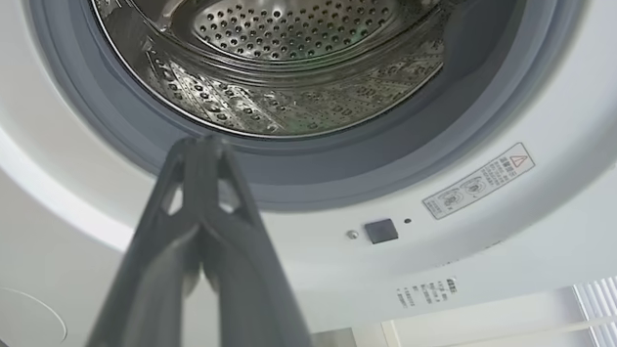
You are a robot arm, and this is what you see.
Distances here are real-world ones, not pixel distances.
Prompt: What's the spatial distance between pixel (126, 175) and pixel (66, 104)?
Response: 3.1 in.

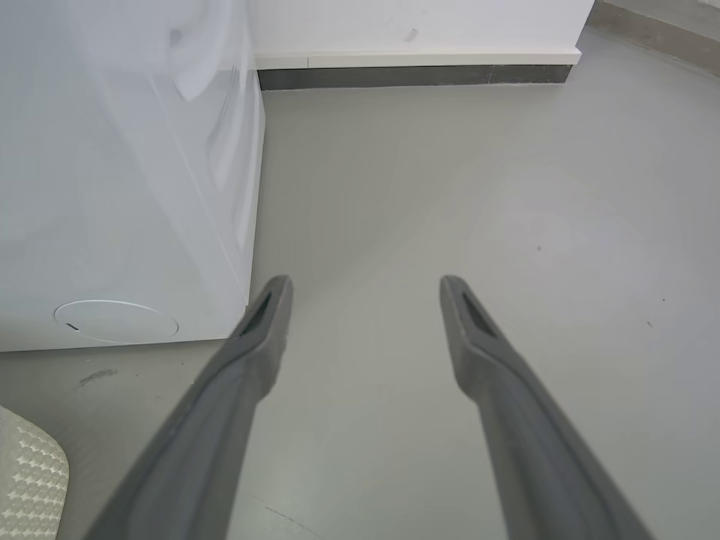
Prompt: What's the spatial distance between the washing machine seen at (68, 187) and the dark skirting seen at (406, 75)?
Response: 29.0 in.

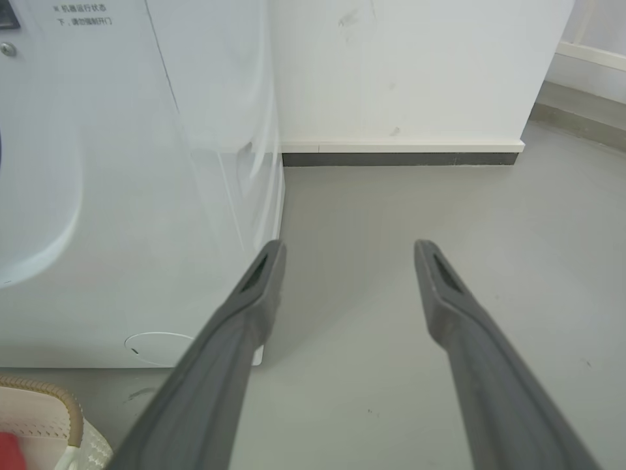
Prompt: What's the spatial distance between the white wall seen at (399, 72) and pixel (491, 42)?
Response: 8.8 in.

